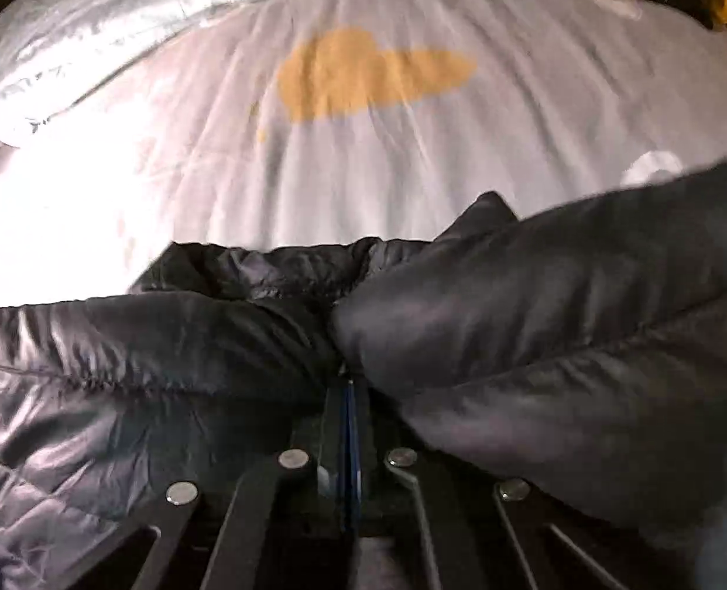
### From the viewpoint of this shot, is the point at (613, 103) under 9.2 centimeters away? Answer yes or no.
no

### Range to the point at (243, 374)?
11.8 centimeters

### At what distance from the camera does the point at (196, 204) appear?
20.0 centimeters

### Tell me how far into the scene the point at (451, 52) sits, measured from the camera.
20.4 centimeters

